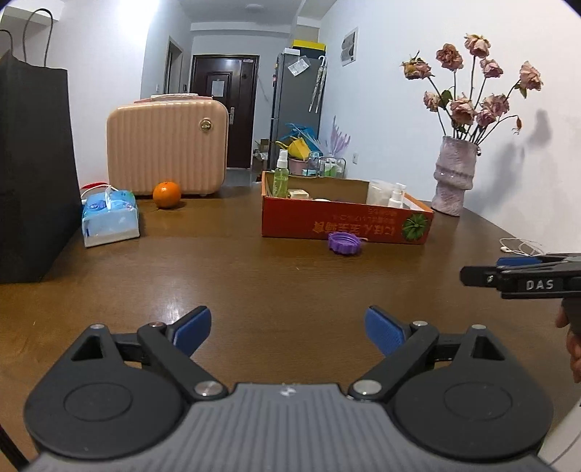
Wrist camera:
Would a person facing the camera see the purple ridged lid seen at [344, 243] to the right of the blue tissue pack seen at [109, 218]?
Answer:
no
Suppose another picture is butted against this photo's right edge. Is the pink case seen at [167, 143] nearer that shared border than the opposite edge?
Answer:
no
